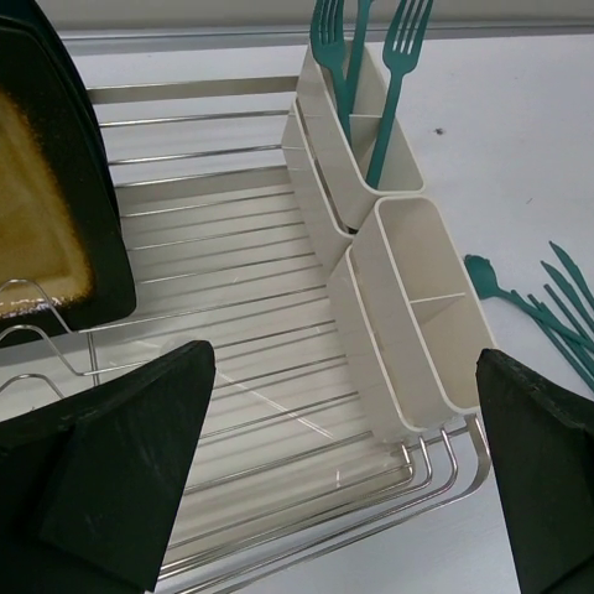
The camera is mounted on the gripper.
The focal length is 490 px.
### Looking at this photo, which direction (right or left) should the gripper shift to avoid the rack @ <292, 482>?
Right.

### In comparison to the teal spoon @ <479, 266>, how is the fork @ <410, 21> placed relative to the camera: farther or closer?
Closer.

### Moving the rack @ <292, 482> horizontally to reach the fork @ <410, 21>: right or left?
Right.

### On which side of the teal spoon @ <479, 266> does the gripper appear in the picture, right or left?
Left.

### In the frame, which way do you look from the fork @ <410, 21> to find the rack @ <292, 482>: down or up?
Down.

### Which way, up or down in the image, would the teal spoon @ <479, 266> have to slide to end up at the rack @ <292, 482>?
Down.

